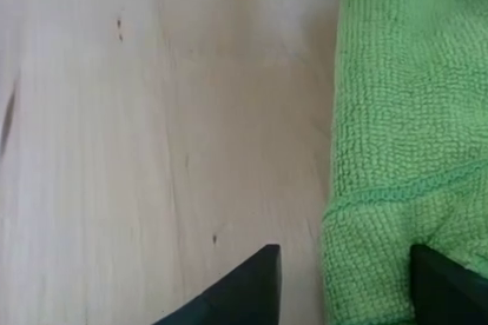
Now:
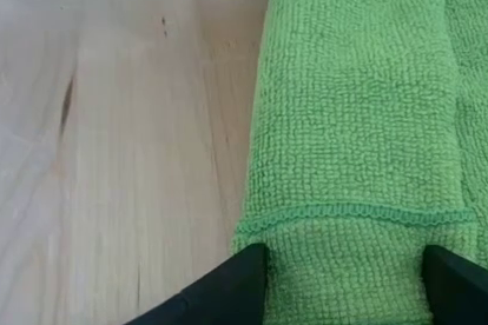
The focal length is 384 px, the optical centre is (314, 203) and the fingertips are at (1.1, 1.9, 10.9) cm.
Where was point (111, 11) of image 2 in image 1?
[60, 10]
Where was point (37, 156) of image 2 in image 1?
out of view
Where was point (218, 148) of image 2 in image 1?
[176, 173]
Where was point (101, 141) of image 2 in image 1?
[47, 163]
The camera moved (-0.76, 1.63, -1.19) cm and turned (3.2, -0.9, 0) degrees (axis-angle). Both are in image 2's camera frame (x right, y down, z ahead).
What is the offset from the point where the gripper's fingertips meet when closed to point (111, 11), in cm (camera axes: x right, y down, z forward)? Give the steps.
Match in image 1: (60, 10)
Lens distortion: small
With the camera's turn undone = (60, 10) rotated by (-3.2, 0.9, 0) degrees = (75, 38)
Shift in x = 75 - 111 = -36 px
Pixels from centre = 75 - 314 = -239 px
Depth = (focal length · move right - pixels from centre · move ahead) / shift = (384 · (-0.76) - (-239) · (-1.19)) / (-36) = (-291.84 - 284.41) / (-36) = -576.25 / (-36) = 16.0 cm
Right of the camera ≈ -8.6 cm
Down from the camera ≈ -8.1 cm
Offset = (right, down, depth) - fingertips = (-8.6, -8.1, 16.0) - (1.1, 1.9, 10.9) = (-9.7, -10.0, 5.1) cm
Would closing now pinch that exact spot? no
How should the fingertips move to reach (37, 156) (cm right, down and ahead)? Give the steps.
Match in image 1: out of view, so can't triangulate
Depth by eye ≈ 12.8 cm
Right of the camera = (x - centre x) · depth / focal length = (37 - 314) · 12.8 / 384 = -9.2 cm
Down from the camera = (y - centre y) · depth / focal length = (156 - 203) · 12.8 / 384 = -1.6 cm
Offset = (right, down, depth) - fingertips = (-9.2, -1.6, 12.8) - (1.1, 1.9, 10.9) = (-10.3, -3.5, 1.9) cm
Would closing now pinch that exact spot? no
